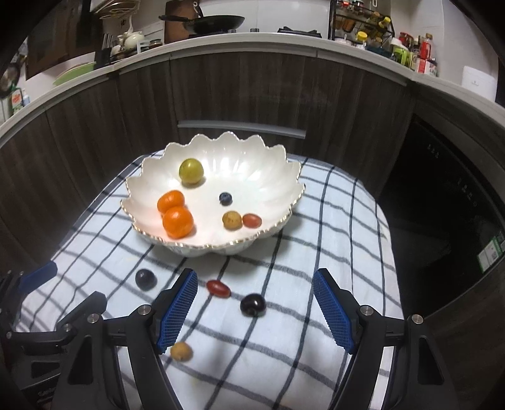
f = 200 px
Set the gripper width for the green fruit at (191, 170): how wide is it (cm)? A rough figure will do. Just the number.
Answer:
5
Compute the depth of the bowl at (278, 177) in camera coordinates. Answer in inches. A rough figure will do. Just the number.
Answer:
13
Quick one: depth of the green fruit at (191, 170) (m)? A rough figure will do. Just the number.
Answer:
0.32
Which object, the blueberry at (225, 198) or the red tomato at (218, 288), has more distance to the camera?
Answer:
blueberry
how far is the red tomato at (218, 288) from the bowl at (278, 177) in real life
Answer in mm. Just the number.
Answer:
208
